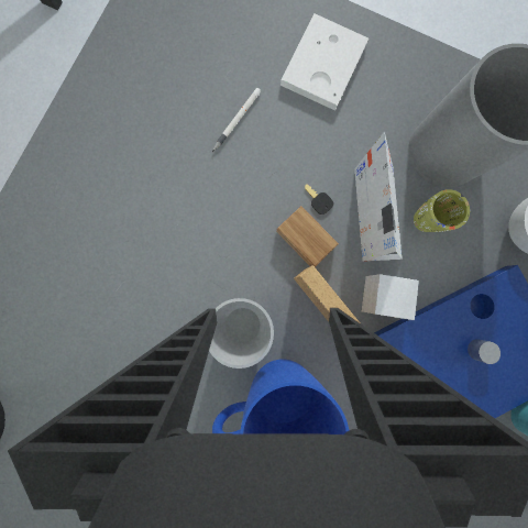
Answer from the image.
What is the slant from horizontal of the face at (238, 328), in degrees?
~0°.
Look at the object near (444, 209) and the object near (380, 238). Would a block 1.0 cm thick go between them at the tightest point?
Yes.
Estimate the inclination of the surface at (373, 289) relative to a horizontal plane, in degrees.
~88°.
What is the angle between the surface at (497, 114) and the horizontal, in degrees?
~89°.
